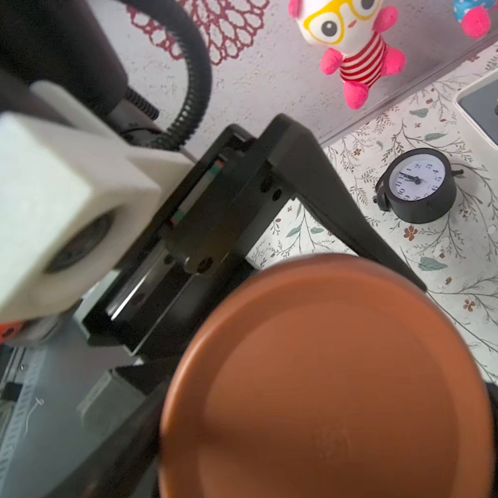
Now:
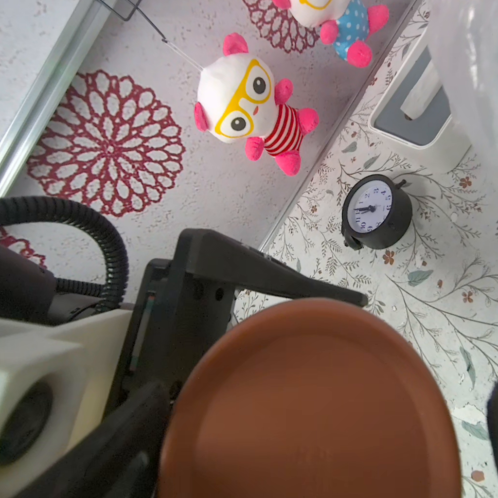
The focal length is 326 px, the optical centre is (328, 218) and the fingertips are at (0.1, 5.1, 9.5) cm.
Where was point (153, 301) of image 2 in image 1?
[221, 169]
